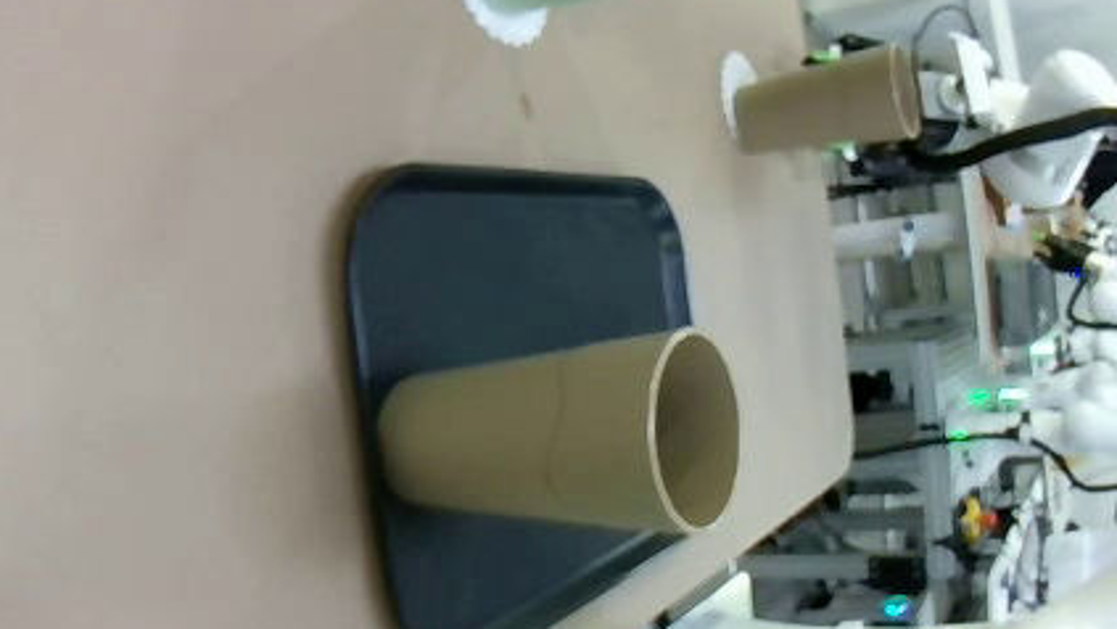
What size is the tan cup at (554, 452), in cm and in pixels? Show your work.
Real span ≈ 16.7 cm
Edge pixels: (388, 480), (737, 422)
Apparent span = √((737 − 388)² + (480 − 422)²) = 354 px
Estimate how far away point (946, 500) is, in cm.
217.4
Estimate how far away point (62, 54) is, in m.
0.319
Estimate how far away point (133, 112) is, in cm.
34.8
